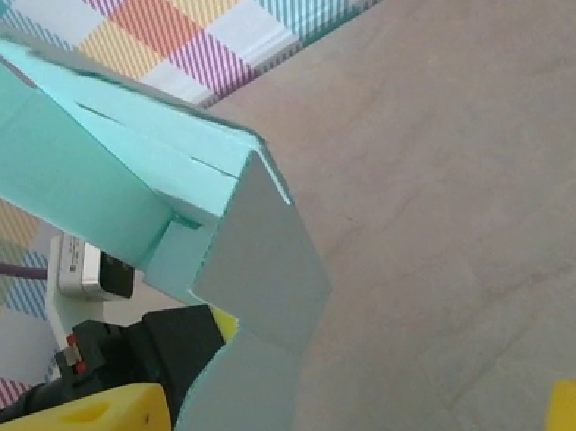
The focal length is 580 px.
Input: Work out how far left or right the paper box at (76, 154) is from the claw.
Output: 4.1 inches to the left
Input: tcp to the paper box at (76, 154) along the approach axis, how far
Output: 5.2 inches
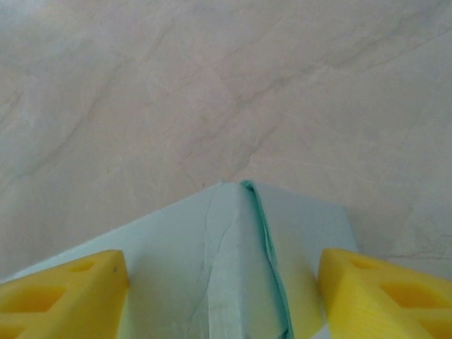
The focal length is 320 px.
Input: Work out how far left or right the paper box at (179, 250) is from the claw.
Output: 0.5 inches to the left
